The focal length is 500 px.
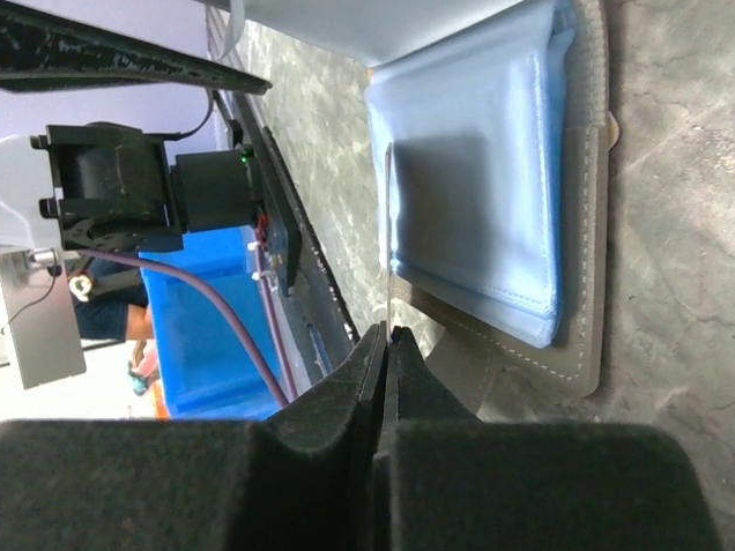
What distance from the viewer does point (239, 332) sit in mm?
344

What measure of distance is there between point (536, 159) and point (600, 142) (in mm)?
12

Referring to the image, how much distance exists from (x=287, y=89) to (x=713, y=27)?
0.931 ft

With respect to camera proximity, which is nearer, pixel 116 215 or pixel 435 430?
pixel 435 430

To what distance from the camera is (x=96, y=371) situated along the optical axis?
2.819 m

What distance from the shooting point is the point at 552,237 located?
10.0cm

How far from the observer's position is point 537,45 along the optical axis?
0.094 metres

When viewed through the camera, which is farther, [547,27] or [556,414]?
[556,414]

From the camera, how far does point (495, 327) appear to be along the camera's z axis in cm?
12.9

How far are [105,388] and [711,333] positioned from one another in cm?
313.6

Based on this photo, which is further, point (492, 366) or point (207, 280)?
point (207, 280)

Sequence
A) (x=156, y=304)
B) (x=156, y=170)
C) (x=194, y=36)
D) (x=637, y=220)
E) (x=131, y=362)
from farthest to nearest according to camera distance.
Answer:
1. (x=131, y=362)
2. (x=194, y=36)
3. (x=156, y=304)
4. (x=156, y=170)
5. (x=637, y=220)

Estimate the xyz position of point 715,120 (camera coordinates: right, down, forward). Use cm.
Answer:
(5.5, -2.4, 7.4)

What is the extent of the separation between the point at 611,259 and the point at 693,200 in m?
0.022

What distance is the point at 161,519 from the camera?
30 mm

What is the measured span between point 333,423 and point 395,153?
0.324ft

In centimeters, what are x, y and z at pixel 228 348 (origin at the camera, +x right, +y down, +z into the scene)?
(-14.5, 7.6, 54.0)

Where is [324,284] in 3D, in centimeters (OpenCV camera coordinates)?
(-2.6, 0.6, 31.6)

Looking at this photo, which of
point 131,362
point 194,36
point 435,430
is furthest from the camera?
point 131,362

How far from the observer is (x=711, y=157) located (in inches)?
2.98

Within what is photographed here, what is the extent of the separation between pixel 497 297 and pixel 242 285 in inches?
19.27

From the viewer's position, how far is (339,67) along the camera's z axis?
0.228 meters

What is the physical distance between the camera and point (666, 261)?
0.087m
